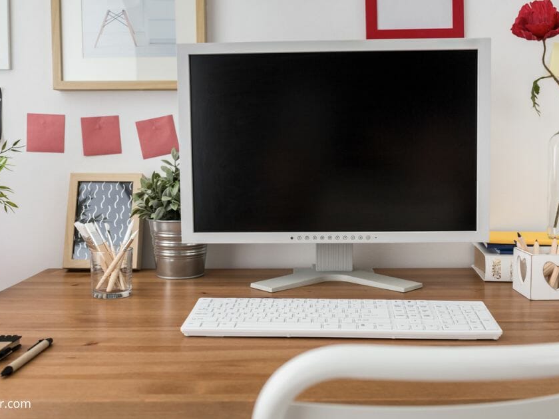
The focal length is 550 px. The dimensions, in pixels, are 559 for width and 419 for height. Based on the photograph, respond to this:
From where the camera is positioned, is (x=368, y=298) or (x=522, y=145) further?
(x=522, y=145)

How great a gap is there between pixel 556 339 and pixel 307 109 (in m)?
0.64

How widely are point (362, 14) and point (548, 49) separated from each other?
46cm

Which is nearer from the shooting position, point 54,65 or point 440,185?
point 440,185

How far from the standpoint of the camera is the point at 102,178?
140 centimetres

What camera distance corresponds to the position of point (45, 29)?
140cm

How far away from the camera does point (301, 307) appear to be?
0.94 meters

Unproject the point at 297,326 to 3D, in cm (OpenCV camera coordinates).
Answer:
(3, 18, 85)

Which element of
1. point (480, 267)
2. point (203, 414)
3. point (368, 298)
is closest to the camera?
point (203, 414)

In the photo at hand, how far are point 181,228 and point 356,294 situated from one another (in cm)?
41

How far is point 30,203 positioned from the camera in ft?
4.71

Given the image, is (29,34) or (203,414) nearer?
(203,414)

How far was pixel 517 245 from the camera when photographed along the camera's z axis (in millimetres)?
1126

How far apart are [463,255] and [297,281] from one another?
1.54ft

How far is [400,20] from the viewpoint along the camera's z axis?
4.31ft

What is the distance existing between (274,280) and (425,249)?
0.42 metres

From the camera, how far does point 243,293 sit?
1126mm

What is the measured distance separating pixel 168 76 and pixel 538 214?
3.20 ft

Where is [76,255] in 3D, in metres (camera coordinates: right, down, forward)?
(-0.50, 0.11, 1.38)

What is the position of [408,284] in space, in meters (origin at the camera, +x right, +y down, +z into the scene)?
(0.27, 0.16, 1.13)

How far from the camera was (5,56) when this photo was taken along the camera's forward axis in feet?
4.59

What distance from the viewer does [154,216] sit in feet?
4.14

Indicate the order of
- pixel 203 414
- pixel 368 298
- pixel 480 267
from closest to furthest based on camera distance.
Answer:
1. pixel 203 414
2. pixel 368 298
3. pixel 480 267
